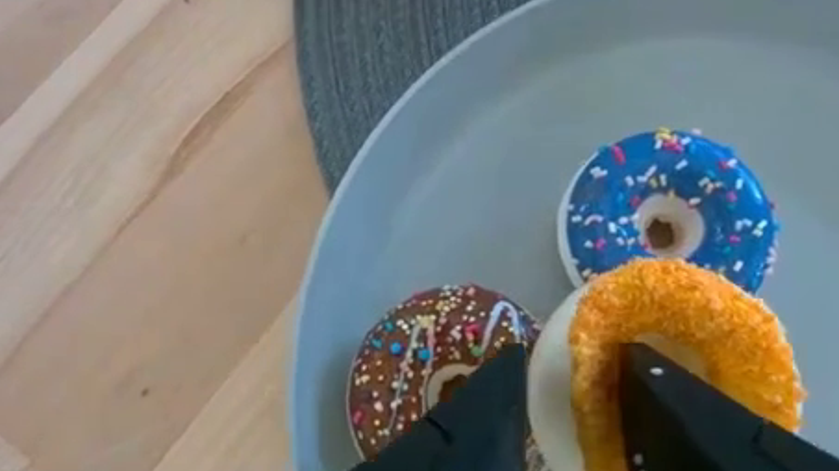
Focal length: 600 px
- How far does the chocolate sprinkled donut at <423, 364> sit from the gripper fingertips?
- Approximately 0.029 m
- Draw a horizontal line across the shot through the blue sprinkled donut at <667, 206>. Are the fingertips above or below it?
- Below
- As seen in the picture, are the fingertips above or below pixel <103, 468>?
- Above
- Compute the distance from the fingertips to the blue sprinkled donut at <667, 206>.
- Approximately 0.048 m
